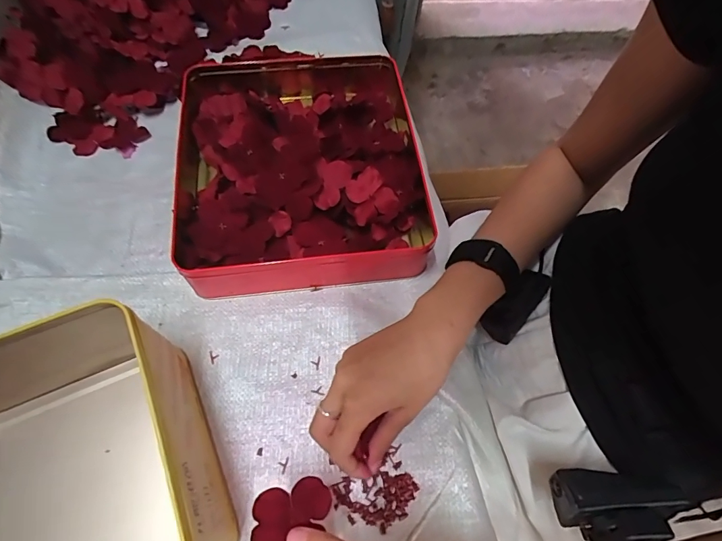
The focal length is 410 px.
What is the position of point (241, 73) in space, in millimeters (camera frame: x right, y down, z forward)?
(-136, -223, 466)

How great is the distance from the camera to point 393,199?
0.42 meters

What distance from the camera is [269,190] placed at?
1.295 feet

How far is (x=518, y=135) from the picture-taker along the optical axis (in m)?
1.39

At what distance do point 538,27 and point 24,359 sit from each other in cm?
183.1

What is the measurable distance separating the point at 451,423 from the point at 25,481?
1.129 ft

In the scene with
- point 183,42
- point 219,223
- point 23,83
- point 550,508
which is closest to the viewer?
point 550,508

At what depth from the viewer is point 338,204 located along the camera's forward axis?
0.40 m

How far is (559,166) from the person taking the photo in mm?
364

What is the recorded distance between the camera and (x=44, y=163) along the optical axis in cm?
44.7

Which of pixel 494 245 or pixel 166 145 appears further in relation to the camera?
pixel 166 145

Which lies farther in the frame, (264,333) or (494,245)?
(264,333)

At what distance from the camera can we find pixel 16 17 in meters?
0.45

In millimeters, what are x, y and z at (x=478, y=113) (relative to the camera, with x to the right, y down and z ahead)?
(406, -541, 1414)

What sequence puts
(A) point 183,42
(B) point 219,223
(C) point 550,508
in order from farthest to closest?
(A) point 183,42
(B) point 219,223
(C) point 550,508

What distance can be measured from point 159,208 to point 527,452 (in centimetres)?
41.8

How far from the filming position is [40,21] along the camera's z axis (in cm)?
44.1

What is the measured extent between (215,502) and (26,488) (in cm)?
16.4

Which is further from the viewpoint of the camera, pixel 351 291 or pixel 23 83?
pixel 23 83

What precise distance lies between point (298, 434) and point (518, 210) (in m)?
0.28

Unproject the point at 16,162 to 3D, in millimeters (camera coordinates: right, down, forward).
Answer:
(-365, -115, 435)

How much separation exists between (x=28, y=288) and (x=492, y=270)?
1.355ft

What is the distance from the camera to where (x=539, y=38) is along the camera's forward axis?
5.070ft
